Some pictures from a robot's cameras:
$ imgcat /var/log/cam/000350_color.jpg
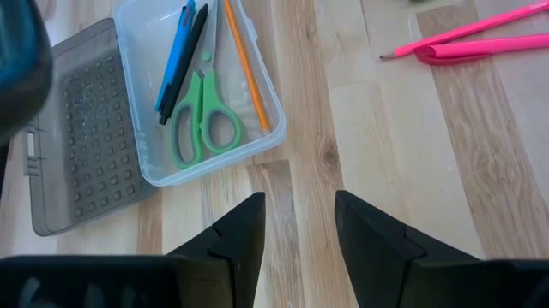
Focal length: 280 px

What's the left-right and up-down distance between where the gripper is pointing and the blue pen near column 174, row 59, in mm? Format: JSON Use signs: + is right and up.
{"right_mm": -116, "up_mm": 53}
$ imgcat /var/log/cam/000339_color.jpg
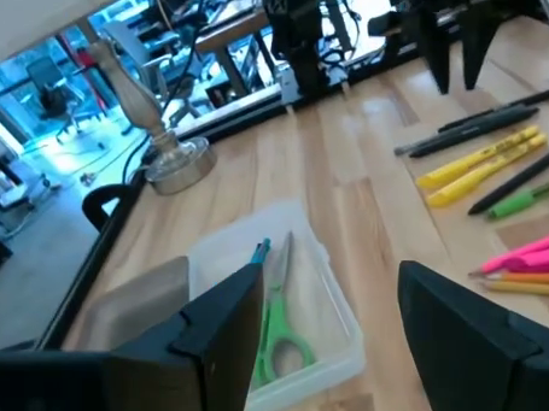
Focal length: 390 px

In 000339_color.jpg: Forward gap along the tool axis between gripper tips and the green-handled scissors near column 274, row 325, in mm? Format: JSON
{"value_mm": 183}
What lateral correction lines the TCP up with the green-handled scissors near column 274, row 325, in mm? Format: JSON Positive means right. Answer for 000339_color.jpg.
{"right_mm": -30}
